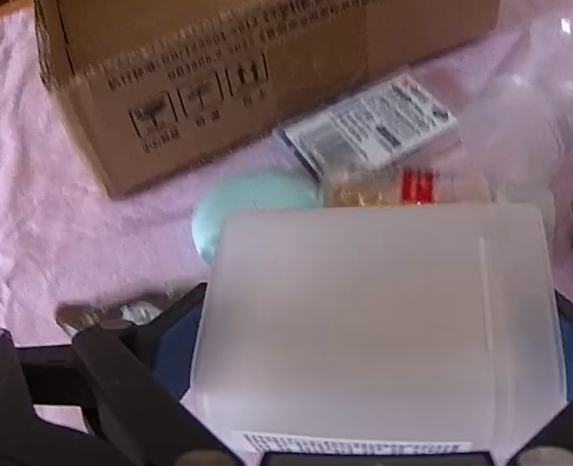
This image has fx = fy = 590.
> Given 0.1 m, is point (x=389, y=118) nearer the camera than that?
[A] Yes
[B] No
[B]
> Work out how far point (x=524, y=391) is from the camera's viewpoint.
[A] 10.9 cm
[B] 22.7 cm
[A]
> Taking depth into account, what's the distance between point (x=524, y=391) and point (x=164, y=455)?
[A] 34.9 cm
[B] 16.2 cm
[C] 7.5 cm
[C]
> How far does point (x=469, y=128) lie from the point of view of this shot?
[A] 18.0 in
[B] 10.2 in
[B]
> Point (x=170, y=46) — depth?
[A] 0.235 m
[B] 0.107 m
[A]
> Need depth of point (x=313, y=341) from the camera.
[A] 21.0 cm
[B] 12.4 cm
[B]
